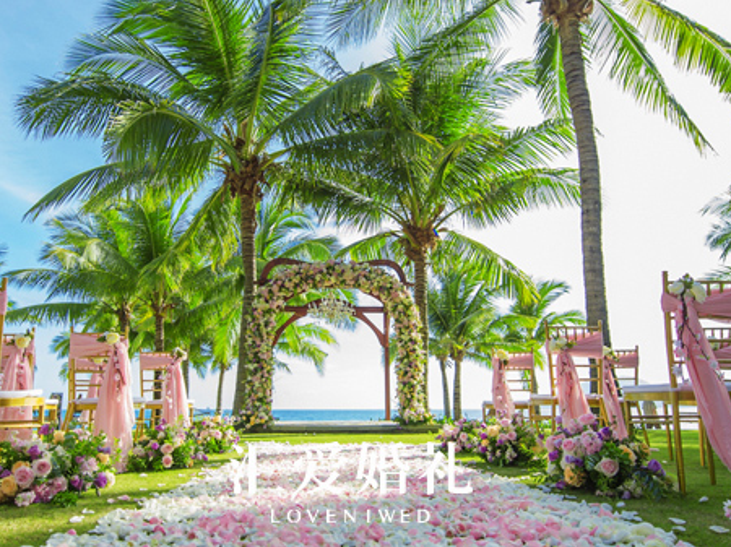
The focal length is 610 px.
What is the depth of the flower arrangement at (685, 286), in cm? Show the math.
Endpoints: (669, 284), (706, 295)
Actual size ≈ 27.5 cm
Size in the image = sqrt((706 - 669)^2 + (295 - 284)^2) = 39 px
Depth = focal length * actual size / size in the image = 610 * 27.5 / 39 = 430.1 cm
